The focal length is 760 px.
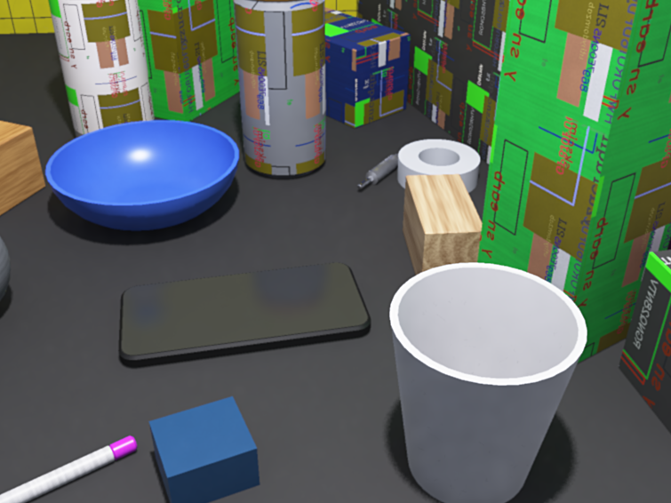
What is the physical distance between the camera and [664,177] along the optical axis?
373mm

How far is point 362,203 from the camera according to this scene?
561 millimetres

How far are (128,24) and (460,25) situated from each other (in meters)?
0.261

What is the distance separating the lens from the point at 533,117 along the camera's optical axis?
14.40 inches

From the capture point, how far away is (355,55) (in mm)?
636

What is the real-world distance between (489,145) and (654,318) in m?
0.263

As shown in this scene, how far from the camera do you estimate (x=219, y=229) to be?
0.531 meters

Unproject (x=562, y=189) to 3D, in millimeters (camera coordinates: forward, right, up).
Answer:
(364, 109, 30)

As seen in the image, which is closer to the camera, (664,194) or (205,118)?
(664,194)

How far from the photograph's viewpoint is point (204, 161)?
0.581 meters

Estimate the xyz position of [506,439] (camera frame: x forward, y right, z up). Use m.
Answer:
(0.302, 0.068, -0.075)

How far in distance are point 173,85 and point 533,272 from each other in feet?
1.287

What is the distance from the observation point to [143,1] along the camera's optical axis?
0.633 meters

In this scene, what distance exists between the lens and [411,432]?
329 mm

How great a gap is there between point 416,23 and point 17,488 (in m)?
0.504

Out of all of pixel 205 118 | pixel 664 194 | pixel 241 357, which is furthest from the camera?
pixel 205 118

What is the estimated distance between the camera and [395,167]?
60.0 cm

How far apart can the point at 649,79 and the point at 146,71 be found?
42.1cm

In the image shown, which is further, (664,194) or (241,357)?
(241,357)

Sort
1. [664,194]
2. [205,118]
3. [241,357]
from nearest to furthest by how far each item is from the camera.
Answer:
1. [664,194]
2. [241,357]
3. [205,118]

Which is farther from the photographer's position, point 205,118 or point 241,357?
point 205,118

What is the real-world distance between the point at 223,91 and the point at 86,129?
0.147 metres

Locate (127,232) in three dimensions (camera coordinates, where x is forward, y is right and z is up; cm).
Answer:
(52.8, -14.4, 1.3)
